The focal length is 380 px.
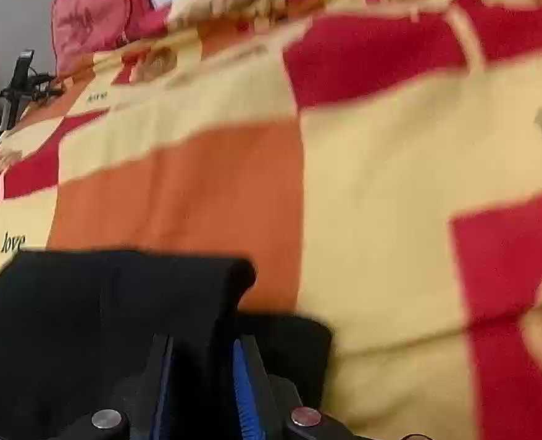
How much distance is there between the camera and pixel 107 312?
0.472ft

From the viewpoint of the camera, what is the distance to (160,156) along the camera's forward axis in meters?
0.280

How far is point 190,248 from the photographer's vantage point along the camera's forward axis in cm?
23.5

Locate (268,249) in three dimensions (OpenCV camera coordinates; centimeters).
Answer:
(-0.1, 1.6, 21.2)

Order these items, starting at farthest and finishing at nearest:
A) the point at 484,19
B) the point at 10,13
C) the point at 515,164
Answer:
the point at 10,13, the point at 484,19, the point at 515,164

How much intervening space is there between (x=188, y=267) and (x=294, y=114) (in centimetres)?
15.4

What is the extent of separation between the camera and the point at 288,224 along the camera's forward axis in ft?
0.714

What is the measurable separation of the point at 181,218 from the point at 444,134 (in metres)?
0.177

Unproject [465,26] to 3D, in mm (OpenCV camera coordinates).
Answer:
(138, -130, 211)

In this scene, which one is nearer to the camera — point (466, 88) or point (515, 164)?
point (515, 164)

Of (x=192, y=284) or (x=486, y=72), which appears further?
(x=486, y=72)

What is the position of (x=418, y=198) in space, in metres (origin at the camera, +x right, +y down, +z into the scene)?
(0.080, -0.012, 0.193)

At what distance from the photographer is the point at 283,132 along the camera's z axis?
0.833 feet

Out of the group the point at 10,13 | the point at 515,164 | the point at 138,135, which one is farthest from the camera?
the point at 10,13

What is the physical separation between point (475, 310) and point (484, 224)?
0.047 meters

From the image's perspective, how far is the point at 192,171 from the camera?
26.2 cm

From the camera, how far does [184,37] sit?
70.2 centimetres

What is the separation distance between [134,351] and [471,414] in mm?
134

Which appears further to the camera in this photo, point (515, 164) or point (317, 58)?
point (317, 58)

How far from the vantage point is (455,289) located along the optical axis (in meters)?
0.153

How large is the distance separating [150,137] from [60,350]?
194 millimetres

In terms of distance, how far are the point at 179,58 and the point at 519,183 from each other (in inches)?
27.43

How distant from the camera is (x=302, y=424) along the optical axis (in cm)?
7.4
